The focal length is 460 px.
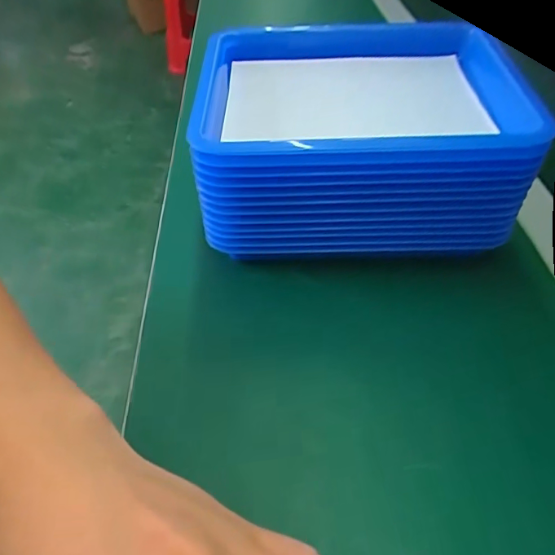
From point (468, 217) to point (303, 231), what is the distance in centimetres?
10.8

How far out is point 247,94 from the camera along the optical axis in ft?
1.35

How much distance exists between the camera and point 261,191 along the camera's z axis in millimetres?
287

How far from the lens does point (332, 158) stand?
270 millimetres

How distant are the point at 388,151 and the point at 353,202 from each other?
39mm

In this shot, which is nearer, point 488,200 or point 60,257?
point 488,200

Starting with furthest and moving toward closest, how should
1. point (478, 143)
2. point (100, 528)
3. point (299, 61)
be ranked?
1. point (299, 61)
2. point (478, 143)
3. point (100, 528)

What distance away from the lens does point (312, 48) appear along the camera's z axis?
0.38m

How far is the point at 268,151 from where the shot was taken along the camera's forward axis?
26.8cm

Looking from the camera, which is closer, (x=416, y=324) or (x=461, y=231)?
(x=461, y=231)

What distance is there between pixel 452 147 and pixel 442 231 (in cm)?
6.2

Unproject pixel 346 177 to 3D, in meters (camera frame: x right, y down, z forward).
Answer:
(0.042, -0.060, 0.279)

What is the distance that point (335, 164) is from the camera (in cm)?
27.2

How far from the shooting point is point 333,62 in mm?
387

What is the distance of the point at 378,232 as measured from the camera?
1.026 feet

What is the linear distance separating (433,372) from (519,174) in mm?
207

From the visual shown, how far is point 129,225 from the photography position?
1625 millimetres

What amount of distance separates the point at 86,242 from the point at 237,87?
1228mm

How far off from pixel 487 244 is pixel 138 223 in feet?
4.72

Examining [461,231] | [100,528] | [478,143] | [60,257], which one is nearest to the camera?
[100,528]

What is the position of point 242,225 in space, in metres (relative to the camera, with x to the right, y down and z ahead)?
(-0.023, -0.035, 0.310)

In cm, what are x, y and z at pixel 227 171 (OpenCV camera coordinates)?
(-3.0, -6.3, 27.6)

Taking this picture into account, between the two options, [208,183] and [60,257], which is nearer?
[208,183]
